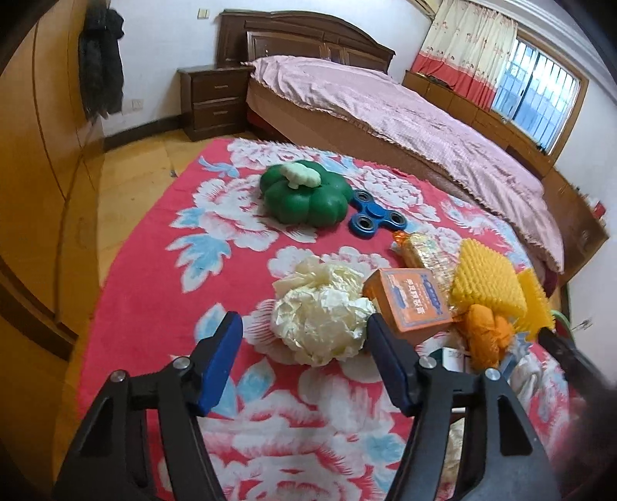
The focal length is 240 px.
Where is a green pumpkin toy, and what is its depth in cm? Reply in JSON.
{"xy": [300, 192], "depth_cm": 20.7}
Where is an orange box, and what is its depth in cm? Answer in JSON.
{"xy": [410, 300], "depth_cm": 13.1}
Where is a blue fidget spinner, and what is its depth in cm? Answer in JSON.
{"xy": [371, 216], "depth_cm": 24.0}
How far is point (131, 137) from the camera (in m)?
1.247
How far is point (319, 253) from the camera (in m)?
0.203
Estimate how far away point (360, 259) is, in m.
0.208
